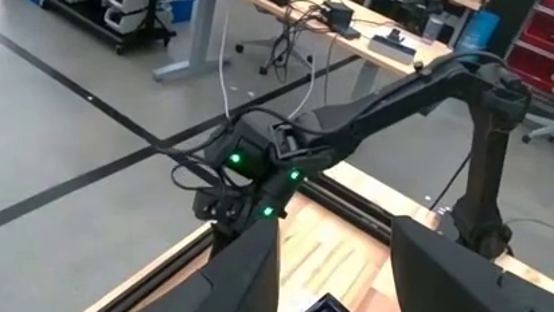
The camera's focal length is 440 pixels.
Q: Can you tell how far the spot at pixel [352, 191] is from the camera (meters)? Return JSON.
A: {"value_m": 0.906}
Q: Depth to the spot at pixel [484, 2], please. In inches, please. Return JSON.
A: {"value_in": 150.7}
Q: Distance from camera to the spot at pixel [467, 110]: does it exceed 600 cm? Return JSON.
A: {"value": false}
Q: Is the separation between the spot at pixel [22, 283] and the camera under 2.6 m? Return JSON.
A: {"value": true}
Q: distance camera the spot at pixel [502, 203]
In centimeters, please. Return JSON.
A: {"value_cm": 264.7}
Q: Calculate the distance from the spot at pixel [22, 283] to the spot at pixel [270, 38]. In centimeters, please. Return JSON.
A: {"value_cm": 290.5}
